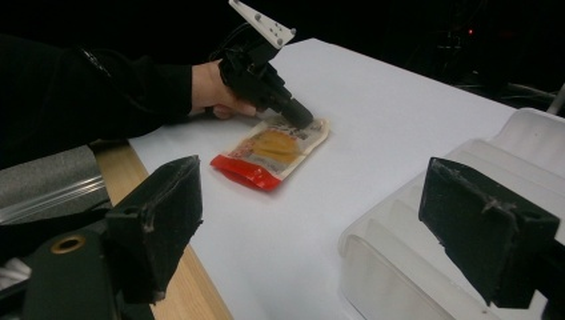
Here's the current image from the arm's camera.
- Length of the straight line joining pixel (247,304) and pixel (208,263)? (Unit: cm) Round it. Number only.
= 5
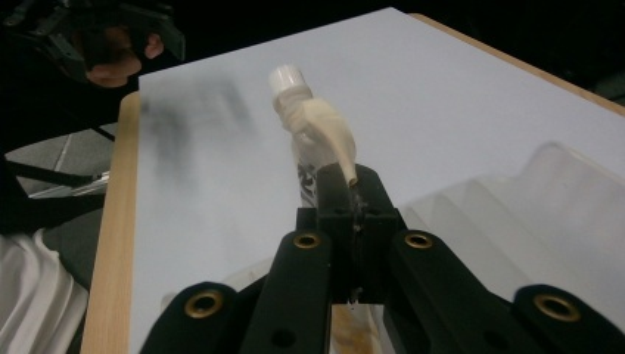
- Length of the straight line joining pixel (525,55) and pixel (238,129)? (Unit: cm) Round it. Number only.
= 147
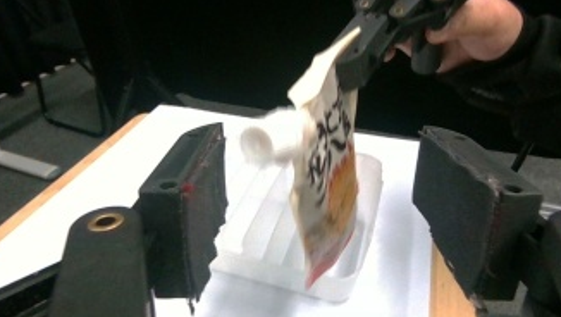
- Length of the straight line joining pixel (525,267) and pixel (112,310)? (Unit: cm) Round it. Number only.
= 7
